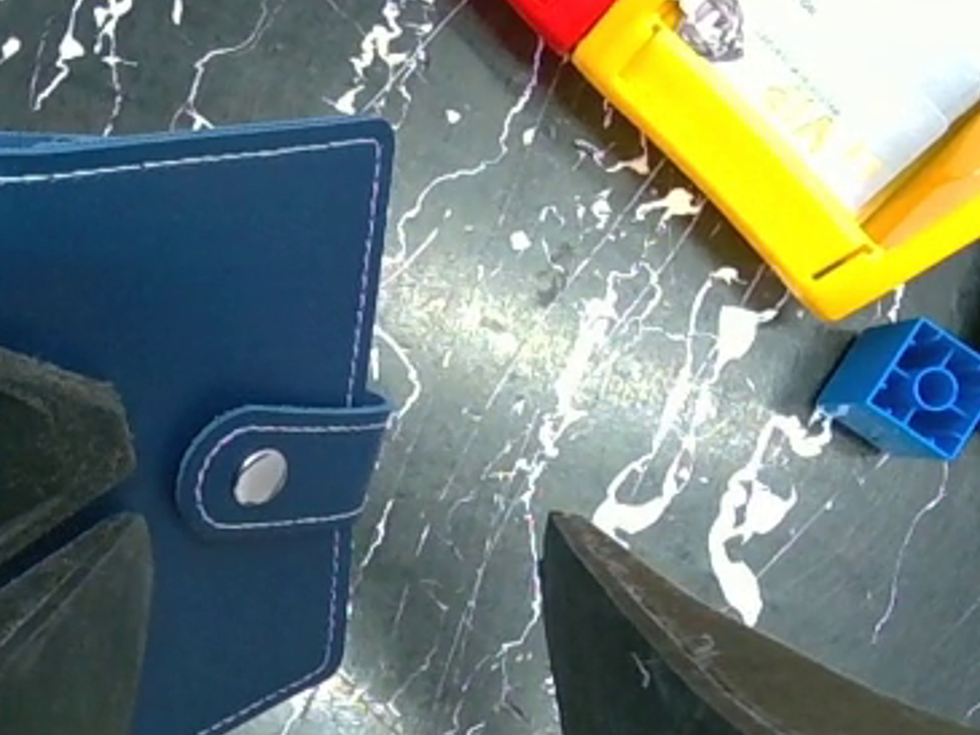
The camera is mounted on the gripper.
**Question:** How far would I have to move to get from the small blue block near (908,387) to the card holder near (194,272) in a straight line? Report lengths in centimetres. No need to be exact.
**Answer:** 26 centimetres

